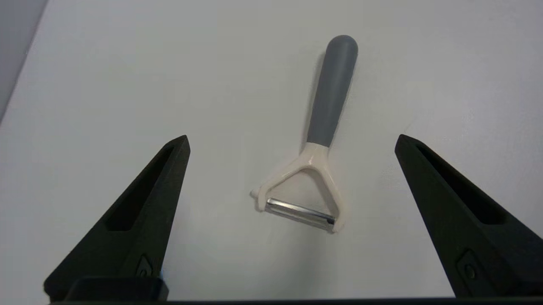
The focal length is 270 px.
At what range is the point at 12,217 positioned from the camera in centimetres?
25.5

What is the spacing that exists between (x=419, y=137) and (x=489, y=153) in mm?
49

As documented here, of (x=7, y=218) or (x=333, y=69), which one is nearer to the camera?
(x=333, y=69)

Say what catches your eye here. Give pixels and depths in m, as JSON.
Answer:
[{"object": "peeler", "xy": [316, 140], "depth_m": 0.202}]

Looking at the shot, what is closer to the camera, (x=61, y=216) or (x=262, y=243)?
(x=262, y=243)

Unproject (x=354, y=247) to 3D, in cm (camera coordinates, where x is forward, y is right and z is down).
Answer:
(20.4, 5.9, 6.8)

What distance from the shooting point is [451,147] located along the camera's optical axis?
203 millimetres

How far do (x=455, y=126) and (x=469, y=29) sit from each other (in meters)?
0.079

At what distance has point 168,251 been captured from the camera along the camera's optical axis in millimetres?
226

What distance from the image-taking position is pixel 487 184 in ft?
0.642

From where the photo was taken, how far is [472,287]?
77 millimetres

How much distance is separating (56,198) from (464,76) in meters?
0.364

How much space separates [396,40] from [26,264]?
1.237 feet

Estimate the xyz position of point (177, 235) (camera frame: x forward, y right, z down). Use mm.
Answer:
(227, -82, 66)

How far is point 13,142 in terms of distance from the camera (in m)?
0.266

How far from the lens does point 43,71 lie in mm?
271

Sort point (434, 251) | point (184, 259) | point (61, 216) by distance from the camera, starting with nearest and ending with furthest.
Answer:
point (434, 251) < point (184, 259) < point (61, 216)

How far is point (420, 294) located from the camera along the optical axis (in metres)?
0.193
